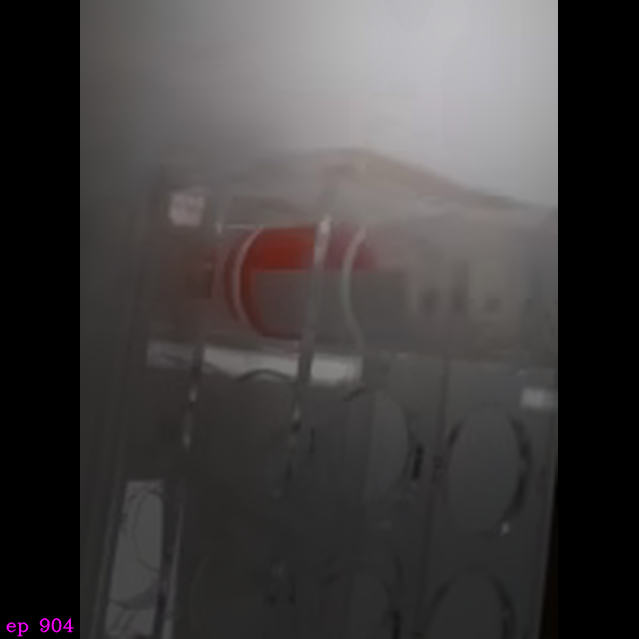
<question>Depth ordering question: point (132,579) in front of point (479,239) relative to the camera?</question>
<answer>No</answer>
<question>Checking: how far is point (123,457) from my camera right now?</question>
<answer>26.5 centimetres</answer>
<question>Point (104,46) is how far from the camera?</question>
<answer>25.5 centimetres</answer>
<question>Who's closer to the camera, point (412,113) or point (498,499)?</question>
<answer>Point (498,499)</answer>
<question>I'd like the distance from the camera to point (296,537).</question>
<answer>23.0 centimetres</answer>
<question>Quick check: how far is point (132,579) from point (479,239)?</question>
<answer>13.3 centimetres</answer>
